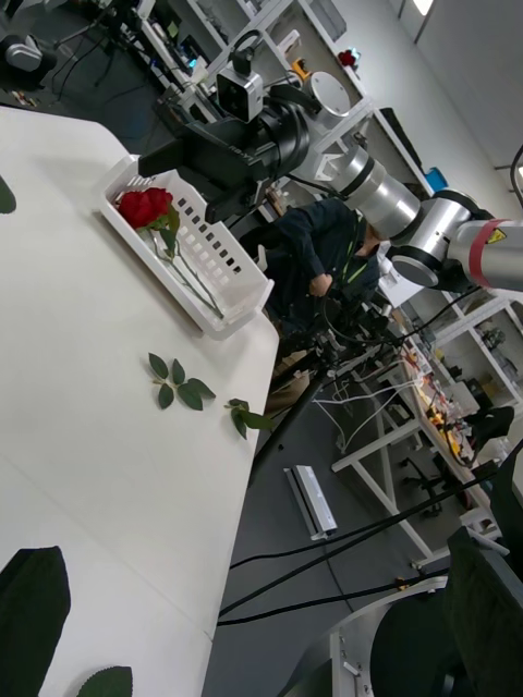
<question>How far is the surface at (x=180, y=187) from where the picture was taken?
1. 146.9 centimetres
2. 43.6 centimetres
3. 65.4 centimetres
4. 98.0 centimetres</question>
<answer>4</answer>
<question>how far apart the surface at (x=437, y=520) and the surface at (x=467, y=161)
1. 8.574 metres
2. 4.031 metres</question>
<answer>2</answer>
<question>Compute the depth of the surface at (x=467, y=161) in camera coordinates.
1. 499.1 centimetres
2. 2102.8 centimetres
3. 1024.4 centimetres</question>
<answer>1</answer>
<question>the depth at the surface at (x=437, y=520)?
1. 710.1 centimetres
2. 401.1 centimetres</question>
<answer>2</answer>
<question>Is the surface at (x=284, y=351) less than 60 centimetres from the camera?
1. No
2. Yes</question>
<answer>1</answer>
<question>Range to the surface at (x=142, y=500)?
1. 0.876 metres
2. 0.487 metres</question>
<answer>2</answer>
